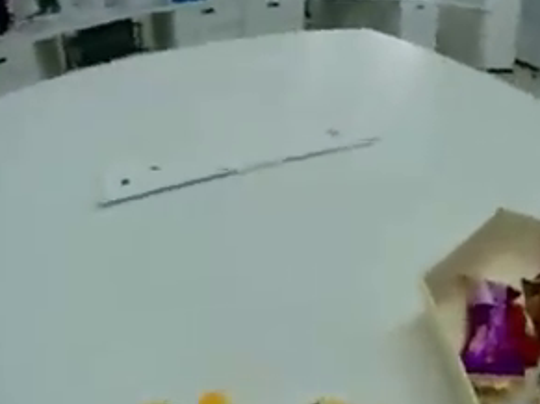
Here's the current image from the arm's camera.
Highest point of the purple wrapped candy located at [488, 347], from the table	32 millimetres
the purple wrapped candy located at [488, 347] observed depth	175 millimetres
